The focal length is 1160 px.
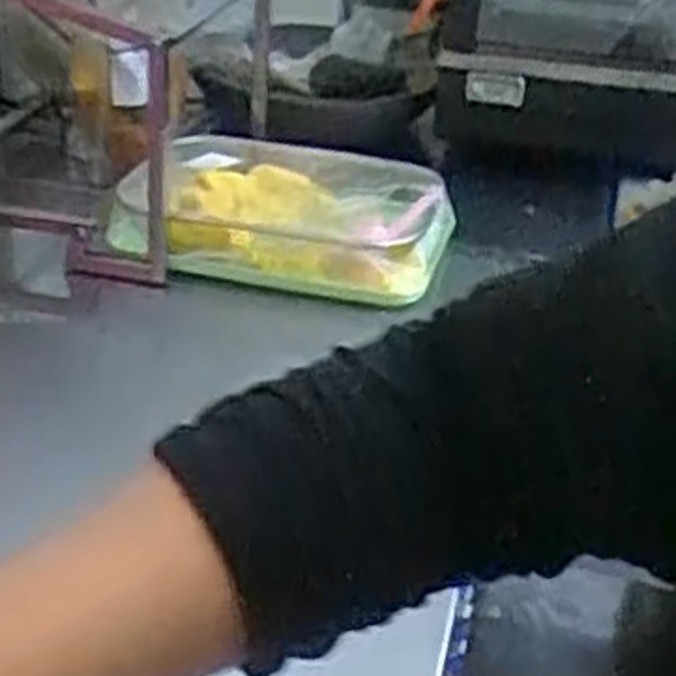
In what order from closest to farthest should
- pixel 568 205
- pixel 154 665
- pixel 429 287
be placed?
1. pixel 154 665
2. pixel 429 287
3. pixel 568 205

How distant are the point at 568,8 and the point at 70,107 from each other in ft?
1.99

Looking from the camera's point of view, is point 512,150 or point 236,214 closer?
point 236,214

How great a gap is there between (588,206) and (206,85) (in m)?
0.50

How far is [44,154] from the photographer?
1.27 m

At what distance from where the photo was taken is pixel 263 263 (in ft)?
3.55

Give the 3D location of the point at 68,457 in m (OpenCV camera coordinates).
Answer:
(-0.255, 0.113, 1.089)

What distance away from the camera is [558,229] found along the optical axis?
4.175ft

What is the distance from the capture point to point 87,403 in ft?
3.56

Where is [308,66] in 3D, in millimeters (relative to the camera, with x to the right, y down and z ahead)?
(-39, -345, 1492)

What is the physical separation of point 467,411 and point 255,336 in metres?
0.74

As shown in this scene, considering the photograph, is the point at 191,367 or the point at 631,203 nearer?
the point at 191,367

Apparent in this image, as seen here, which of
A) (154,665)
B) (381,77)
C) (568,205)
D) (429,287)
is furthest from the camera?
(381,77)

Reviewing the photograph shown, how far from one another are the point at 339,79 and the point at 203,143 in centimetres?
32.4

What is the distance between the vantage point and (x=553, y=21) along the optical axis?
4.641 feet

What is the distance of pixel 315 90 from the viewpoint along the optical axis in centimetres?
143.9

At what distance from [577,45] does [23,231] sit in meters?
0.68

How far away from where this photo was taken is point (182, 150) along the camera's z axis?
1164 mm

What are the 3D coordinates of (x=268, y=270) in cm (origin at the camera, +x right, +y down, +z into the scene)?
(-6.5, -6.3, 108.6)

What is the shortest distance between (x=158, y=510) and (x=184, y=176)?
842mm

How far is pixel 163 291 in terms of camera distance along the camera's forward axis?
3.521ft

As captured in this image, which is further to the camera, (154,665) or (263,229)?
(263,229)

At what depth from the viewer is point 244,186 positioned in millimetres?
1142
